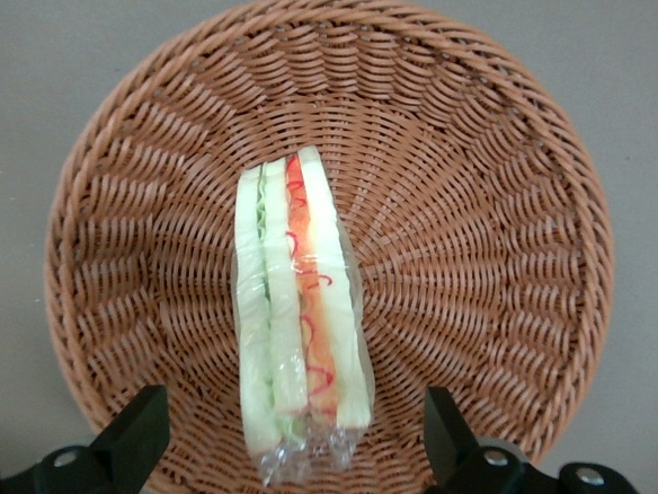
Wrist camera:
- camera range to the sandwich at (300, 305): 0.175 m
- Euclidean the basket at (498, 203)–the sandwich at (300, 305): 0.148 m
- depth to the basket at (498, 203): 0.258 m
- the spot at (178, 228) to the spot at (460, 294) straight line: 0.173 m
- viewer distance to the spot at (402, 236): 0.259 m
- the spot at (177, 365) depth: 0.268 m
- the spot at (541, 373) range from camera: 0.237 m
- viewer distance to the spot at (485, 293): 0.264 m
